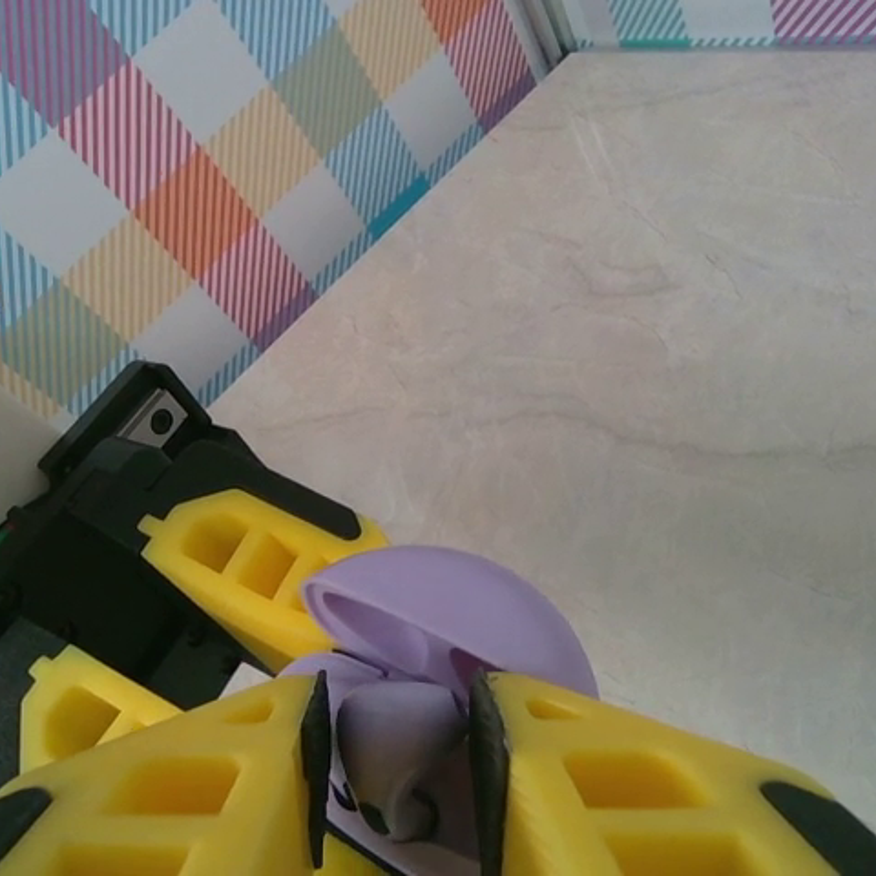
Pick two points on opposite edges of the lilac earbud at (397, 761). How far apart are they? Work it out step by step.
True size ≈ 1.5 cm
Edges: (340, 761), (451, 761)
Size in pixels = 451 - 340 = 111 px
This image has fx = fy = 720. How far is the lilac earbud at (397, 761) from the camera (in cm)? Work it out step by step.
Distance = focal length × true size / size in pixels = 720 × 1.5 / 111 = 9.7 cm
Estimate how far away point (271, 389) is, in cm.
65.1
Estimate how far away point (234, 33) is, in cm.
62.5
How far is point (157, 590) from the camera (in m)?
0.151
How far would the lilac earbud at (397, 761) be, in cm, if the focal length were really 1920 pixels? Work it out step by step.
Distance = focal length × true size / size in pixels = 1920 × 1.5 / 111 = 25.9 cm
